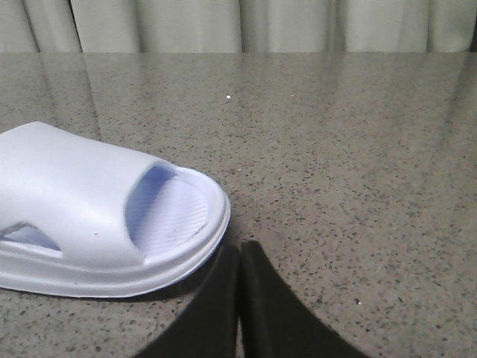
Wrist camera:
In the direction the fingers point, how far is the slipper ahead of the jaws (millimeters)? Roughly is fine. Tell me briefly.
Still 54 mm.
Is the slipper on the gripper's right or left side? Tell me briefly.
From what I can see, left.
